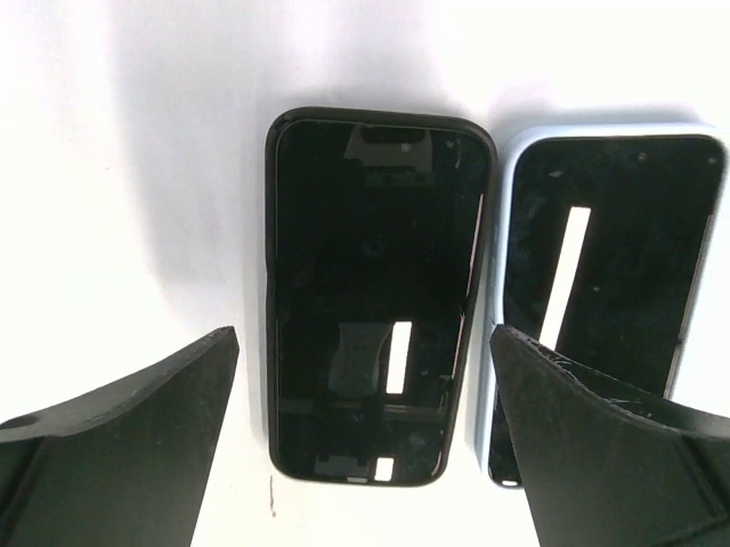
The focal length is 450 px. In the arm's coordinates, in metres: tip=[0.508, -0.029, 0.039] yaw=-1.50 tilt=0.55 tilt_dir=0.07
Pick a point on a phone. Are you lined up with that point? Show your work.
Phone: pixel (376, 194)
Going straight down, the gripper lands at: (363, 314)
Offset right in the picture ≈ 0.005 m
Offset up in the picture ≈ 0.044 m
Picture right, in the arm's axes = (cos(yaw), sin(yaw)) = (cos(-1.50), sin(-1.50)) = (0.071, -0.997)
Picture up, in the arm's axes = (-sin(yaw), cos(yaw)) = (0.997, 0.071)
Move = offset right × picture right + offset up × picture up = 0.005 × (0.071, -0.997) + 0.044 × (0.997, 0.071) = (0.044, -0.002) m
New position = tip + move = (0.508, -0.029) + (0.044, -0.002) = (0.552, -0.031) m
Distance to move = √(0.044² + (-0.002)²) = 0.044 m
Lined up (within 0.02 m)? 0.044 ≥ 0.02, so no
